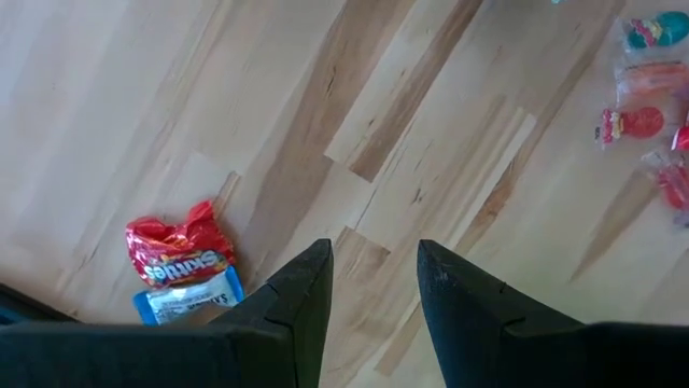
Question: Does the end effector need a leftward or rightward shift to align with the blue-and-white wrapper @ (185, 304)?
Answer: left

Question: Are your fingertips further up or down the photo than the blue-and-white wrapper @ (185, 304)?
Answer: up

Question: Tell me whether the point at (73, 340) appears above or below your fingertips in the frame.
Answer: below

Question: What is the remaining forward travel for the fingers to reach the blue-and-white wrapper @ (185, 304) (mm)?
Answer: 126

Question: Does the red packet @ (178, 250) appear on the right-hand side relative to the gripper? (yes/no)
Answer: no

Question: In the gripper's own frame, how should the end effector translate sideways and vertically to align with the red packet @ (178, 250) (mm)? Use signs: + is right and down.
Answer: -135, 69

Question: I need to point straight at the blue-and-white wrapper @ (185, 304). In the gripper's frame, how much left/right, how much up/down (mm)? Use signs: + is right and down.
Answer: -135, 113

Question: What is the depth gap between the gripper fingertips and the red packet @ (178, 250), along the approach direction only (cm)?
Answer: 13.0

